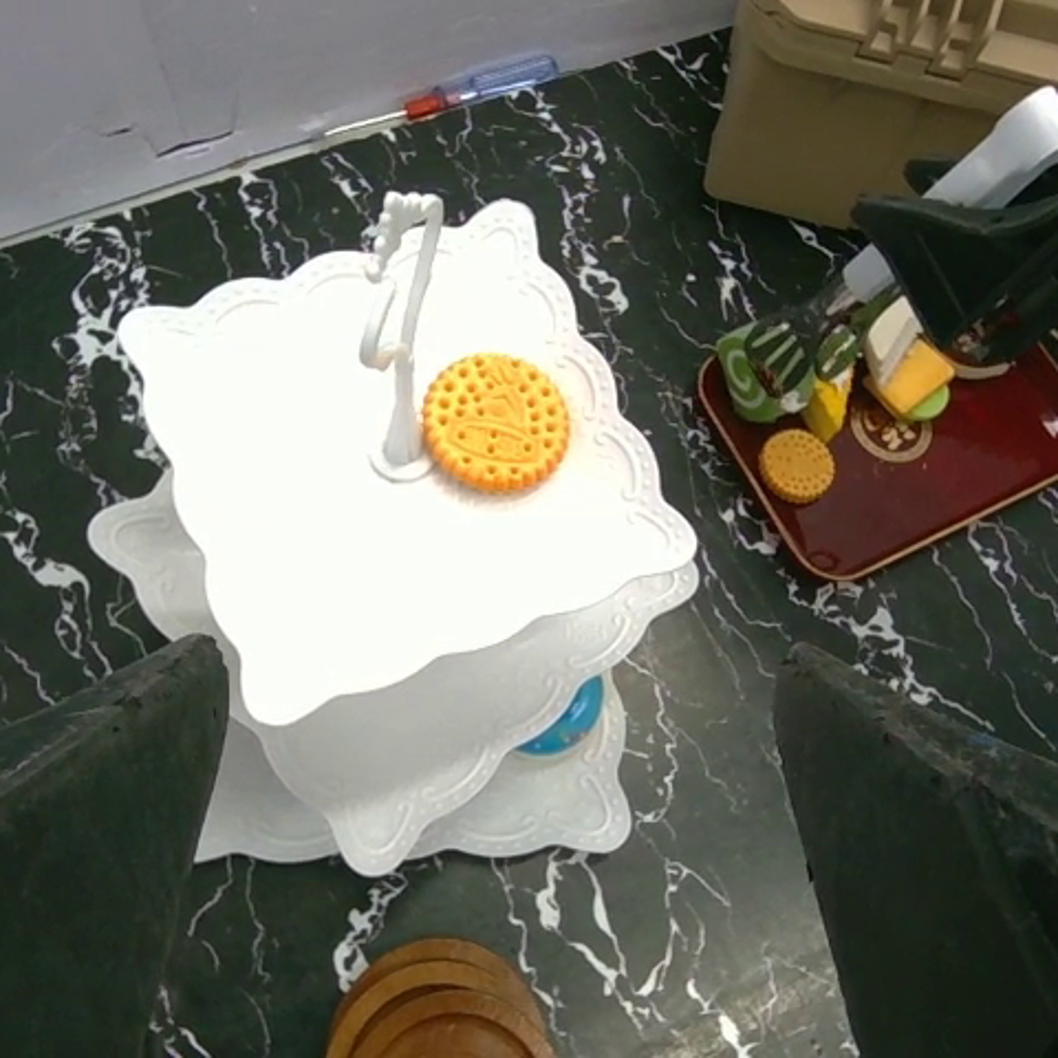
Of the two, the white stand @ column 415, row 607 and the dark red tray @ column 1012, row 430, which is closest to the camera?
The white stand
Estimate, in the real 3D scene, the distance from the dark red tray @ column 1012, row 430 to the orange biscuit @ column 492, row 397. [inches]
18.5 in
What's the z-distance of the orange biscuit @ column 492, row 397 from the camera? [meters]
0.310 m
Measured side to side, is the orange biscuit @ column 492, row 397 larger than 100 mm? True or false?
False
